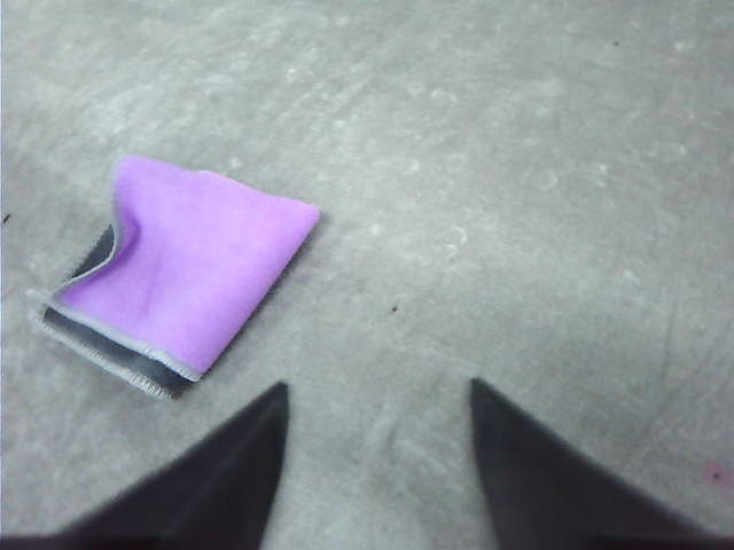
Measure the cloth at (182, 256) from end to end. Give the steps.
True span ≈ 13.3 cm
Edge pixels: (117, 375), (226, 178)
Span in pixels = √((226 - 117)² + (375 - 178)²) = 225 px
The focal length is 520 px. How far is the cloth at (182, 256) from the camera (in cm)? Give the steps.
Depth = focal length · true span / span in pixels = 520 · 13.3 / 225 = 30.7 cm
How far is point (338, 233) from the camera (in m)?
0.316
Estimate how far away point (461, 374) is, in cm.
25.3
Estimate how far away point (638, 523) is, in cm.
6.9
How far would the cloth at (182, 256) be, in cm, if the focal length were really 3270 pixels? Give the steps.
Depth = focal length · true span / span in pixels = 3270 · 13.3 / 225 = 193.3 cm
